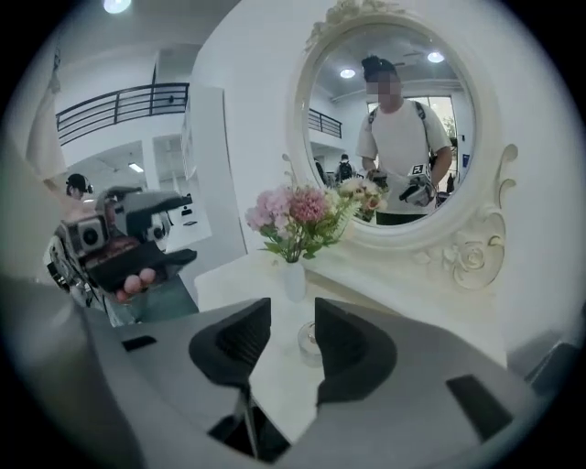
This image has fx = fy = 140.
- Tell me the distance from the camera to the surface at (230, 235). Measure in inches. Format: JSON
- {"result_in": 42.1}
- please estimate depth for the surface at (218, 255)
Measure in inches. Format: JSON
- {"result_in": 40.8}
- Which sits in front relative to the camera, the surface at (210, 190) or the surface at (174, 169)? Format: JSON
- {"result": "surface at (210, 190)"}
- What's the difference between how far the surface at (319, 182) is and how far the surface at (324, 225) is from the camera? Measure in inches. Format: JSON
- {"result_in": 7.1}
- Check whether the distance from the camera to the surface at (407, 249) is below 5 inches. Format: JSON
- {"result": false}
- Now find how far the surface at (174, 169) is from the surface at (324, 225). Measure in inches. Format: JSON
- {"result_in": 162.1}
